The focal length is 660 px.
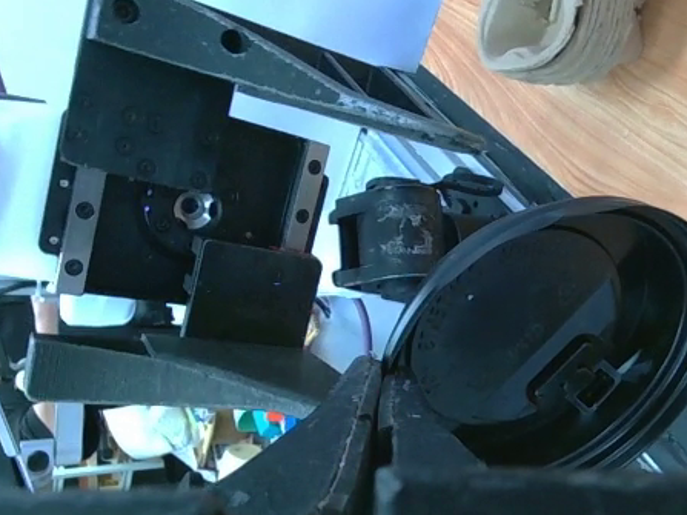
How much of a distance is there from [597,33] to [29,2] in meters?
0.492

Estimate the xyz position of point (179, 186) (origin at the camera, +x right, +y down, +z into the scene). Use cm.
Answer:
(-5.5, -2.4, 23.4)

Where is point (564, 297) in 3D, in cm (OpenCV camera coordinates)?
(5.4, 1.0, 15.4)

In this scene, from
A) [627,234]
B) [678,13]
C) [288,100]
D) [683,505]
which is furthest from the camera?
[678,13]

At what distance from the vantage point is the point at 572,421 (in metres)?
0.170

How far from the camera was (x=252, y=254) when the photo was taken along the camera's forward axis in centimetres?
25.0

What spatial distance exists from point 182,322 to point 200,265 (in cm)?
3.2

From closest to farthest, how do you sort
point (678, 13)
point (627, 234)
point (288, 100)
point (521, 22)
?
point (627, 234), point (288, 100), point (678, 13), point (521, 22)

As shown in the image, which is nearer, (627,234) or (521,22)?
(627,234)

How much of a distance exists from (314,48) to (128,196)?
0.273 ft

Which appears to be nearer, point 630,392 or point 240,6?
point 630,392

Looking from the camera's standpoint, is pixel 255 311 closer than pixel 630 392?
No

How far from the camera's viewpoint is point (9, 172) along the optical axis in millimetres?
226

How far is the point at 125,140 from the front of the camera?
22.4cm

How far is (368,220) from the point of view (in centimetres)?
47.5

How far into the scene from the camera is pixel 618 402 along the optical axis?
167 millimetres

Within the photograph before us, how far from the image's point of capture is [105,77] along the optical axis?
0.218 m

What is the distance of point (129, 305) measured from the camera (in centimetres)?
25.1

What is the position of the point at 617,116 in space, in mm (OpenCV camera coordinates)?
(192, -99, 449)

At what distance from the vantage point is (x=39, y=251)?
232 mm

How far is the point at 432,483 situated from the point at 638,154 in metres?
0.449

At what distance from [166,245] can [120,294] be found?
2.4 cm

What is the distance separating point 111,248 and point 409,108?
114 millimetres
